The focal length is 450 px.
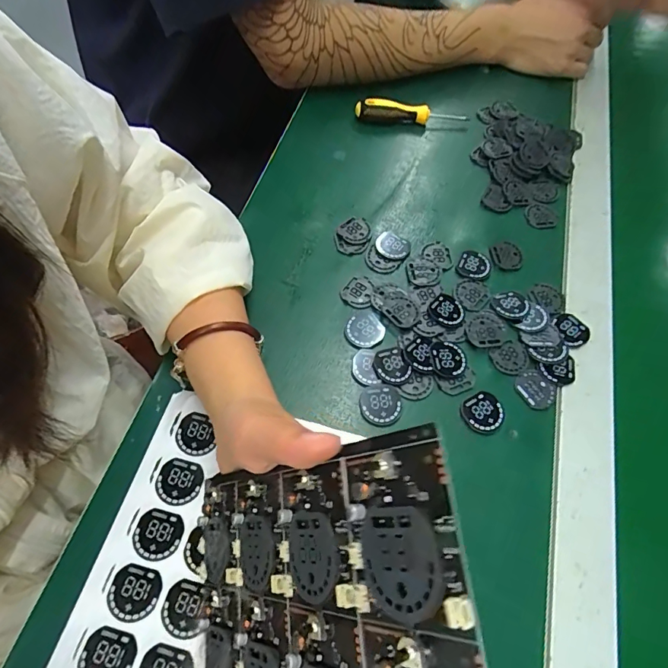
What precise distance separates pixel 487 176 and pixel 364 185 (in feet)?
0.415

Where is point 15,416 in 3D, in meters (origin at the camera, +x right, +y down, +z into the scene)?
(-0.164, 0.043, 0.232)

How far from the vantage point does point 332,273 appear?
1.286ft

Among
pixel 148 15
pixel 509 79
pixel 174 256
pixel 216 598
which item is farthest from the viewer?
pixel 509 79

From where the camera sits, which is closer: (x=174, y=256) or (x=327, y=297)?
(x=174, y=256)

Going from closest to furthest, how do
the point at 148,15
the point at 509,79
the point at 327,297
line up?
the point at 327,297
the point at 148,15
the point at 509,79

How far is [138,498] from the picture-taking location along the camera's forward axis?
11.51 inches

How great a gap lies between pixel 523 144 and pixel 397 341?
0.884 ft

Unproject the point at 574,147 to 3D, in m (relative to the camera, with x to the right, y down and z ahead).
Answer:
(0.255, -0.197, 0.476)

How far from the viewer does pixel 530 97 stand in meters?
0.513

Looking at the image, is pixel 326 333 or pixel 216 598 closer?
pixel 216 598

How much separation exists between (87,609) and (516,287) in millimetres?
385

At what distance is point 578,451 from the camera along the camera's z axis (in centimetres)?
33.3

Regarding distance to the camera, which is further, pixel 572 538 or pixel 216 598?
pixel 572 538

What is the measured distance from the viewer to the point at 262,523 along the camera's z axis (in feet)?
0.660

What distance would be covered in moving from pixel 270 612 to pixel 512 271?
332mm

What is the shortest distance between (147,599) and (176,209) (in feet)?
0.821

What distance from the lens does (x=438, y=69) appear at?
1.696 ft

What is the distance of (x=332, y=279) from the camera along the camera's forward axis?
1.275 ft

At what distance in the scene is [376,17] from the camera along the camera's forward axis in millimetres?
462

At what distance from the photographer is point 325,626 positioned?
0.522 feet

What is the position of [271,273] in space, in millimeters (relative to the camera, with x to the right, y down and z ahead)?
(-54, -53, 394)

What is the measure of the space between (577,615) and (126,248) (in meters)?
0.381
